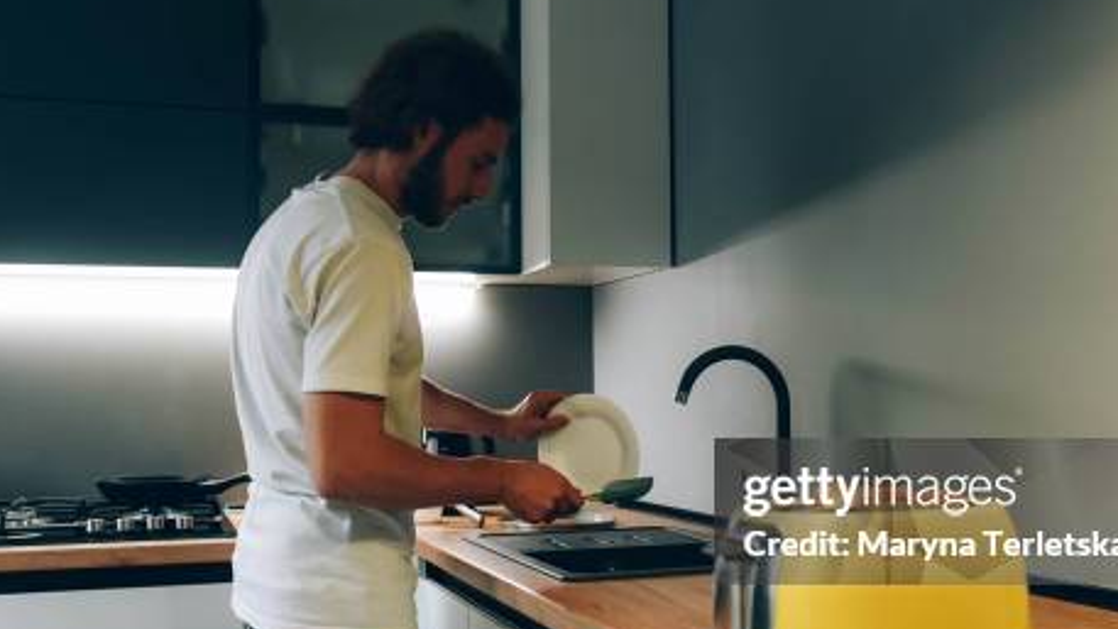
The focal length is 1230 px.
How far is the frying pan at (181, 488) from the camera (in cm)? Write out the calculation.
Opposite edges: (96, 487), (246, 483)
Physical size ≈ 31.5 cm
Size in pixels = sqrt((246 - 96)^2 + (487 - 483)^2) = 150 px
Depth = focal length * physical size / size in pixels = 1230 * 31.5 / 150 = 258.3 cm
